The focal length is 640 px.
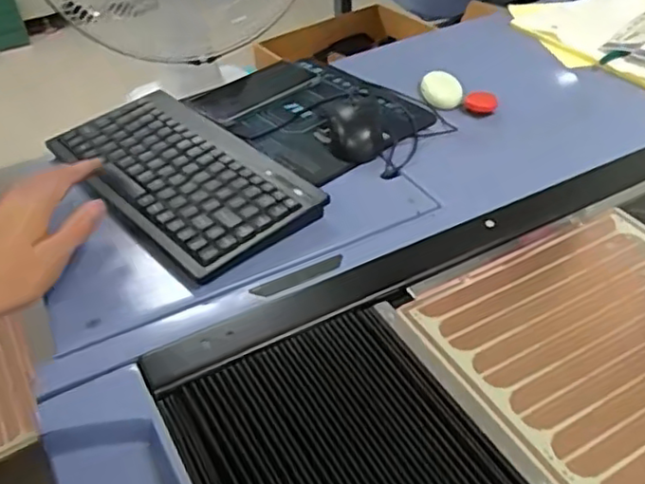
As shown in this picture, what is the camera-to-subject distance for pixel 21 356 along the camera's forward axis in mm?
721

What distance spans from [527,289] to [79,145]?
0.474m

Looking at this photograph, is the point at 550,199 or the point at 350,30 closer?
the point at 550,199

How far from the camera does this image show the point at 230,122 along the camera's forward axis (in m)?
0.719

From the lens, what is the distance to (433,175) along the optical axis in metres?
0.650

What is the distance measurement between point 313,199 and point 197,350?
0.586 feet

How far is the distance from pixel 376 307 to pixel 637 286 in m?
0.215

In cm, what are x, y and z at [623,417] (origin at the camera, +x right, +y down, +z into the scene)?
(20.2, 11.8, 43.1)

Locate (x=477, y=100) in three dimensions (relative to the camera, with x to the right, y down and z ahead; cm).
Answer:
(19.4, -17.8, 80.3)

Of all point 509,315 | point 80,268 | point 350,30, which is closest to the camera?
point 509,315

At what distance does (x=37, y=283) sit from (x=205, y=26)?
0.714m

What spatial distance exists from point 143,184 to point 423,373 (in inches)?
12.60

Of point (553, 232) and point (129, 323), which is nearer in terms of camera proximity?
point (129, 323)

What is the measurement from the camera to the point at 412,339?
1.595 feet

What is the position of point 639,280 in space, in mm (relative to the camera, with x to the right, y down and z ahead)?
(261, 32, 527)

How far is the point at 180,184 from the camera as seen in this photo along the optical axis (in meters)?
0.603

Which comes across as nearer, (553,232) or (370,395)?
(370,395)

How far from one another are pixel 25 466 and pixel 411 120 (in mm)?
669

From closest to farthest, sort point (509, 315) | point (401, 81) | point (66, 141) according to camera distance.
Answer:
point (509, 315) < point (66, 141) < point (401, 81)

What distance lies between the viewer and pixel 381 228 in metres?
0.587

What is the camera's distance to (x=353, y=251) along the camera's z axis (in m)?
0.562

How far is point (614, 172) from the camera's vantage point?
0.651 metres

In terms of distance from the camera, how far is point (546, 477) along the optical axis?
40.2 centimetres
